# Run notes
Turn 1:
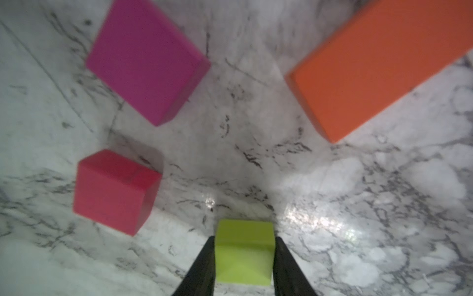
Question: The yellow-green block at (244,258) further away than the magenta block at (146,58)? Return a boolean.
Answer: true

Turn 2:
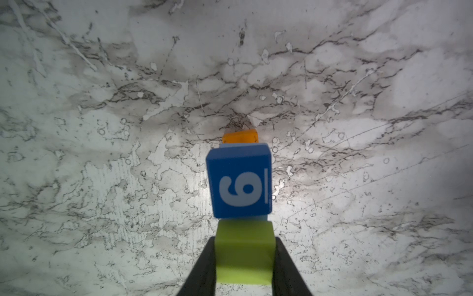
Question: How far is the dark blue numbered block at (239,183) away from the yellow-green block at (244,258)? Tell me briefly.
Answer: My estimate is 4 cm.

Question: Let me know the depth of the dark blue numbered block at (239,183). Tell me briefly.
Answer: It's 8 cm away.

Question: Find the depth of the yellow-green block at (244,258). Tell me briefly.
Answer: Estimated at 8 cm.

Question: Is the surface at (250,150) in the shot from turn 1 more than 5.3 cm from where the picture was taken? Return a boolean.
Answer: true

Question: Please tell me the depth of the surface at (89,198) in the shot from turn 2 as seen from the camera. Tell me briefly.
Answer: The camera is 16 cm from the surface at (89,198) in the shot from turn 2.

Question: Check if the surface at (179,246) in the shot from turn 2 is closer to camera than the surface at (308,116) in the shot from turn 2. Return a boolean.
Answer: false

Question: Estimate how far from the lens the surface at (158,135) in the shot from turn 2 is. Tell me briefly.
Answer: Maybe 14 cm.

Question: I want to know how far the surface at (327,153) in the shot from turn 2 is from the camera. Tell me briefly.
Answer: Looks like 15 cm.

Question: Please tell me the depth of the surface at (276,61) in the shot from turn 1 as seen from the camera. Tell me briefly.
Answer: 7 cm.

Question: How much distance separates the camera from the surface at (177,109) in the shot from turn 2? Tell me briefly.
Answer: Maybe 14 cm.

